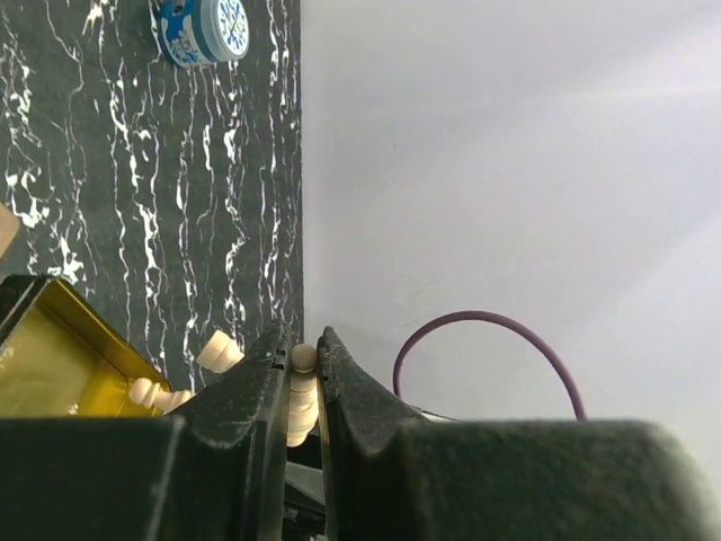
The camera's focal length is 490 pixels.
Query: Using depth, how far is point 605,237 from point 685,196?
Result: roughly 11.0 cm
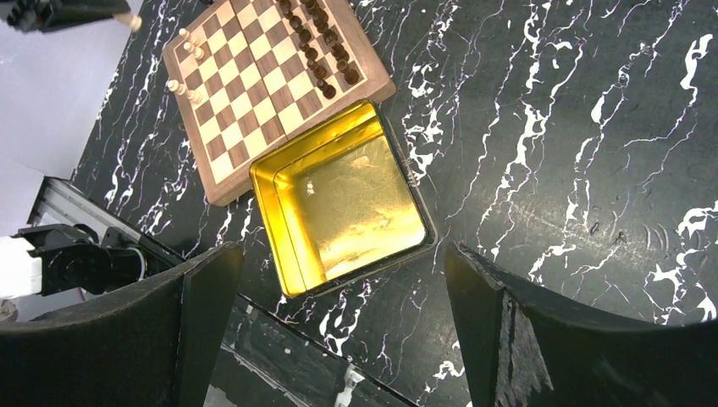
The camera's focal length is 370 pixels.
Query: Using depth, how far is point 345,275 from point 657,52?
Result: roughly 36.3 cm
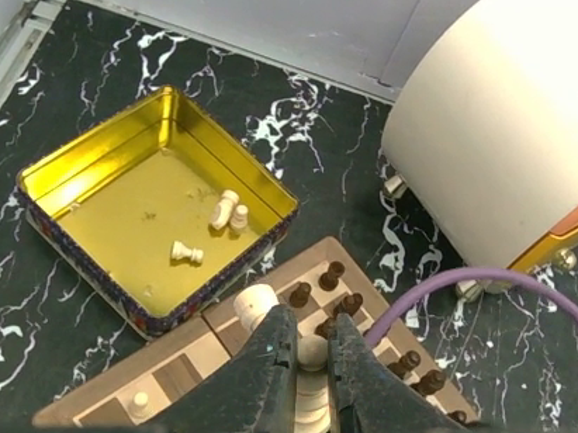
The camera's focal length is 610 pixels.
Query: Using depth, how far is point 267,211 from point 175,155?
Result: roughly 10.9 cm
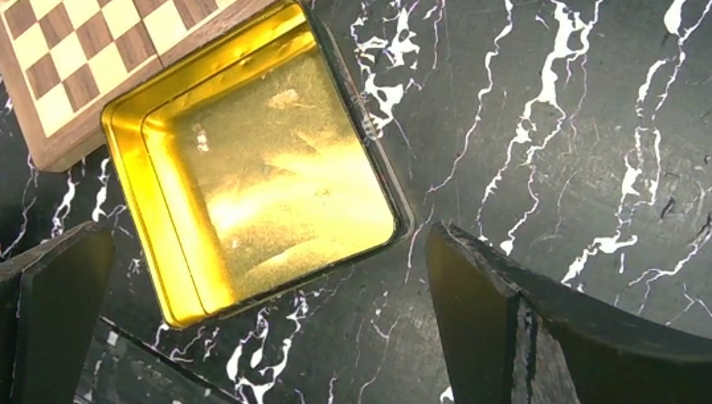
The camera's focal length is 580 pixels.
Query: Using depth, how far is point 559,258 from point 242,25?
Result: roughly 24.8 cm
